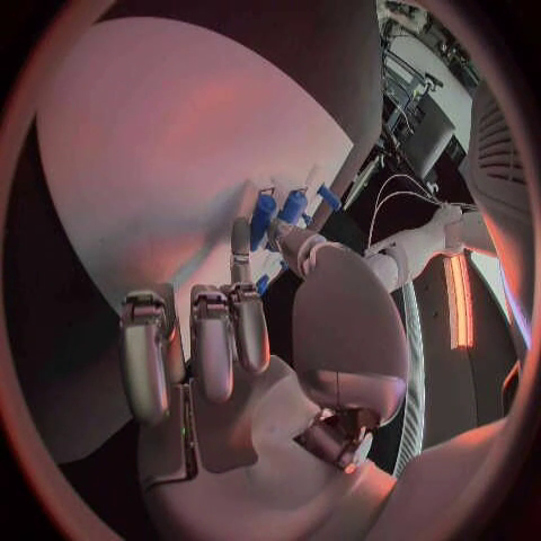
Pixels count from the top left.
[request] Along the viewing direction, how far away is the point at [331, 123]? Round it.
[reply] approx. 5 in
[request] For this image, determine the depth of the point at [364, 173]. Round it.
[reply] approx. 51 in
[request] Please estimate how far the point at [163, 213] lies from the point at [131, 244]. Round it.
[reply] approx. 1 in
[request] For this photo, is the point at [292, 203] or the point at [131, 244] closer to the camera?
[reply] the point at [131, 244]
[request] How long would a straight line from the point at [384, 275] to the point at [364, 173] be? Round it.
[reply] approx. 60 in
